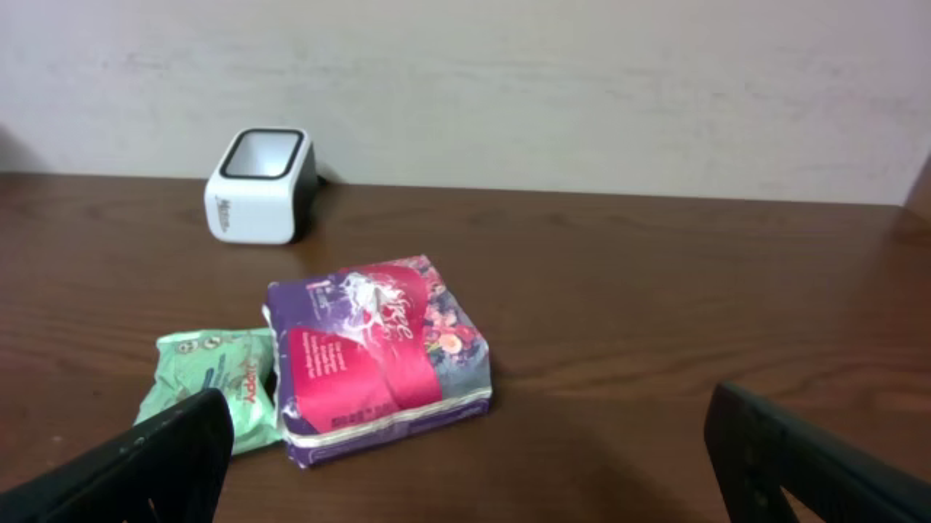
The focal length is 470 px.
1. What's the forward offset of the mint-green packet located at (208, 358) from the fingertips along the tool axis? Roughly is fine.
7 inches
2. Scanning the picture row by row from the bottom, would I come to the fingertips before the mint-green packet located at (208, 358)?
yes
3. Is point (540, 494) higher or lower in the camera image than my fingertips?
lower
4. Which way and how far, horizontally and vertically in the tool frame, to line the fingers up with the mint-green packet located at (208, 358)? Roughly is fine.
6 inches left and 4 inches down
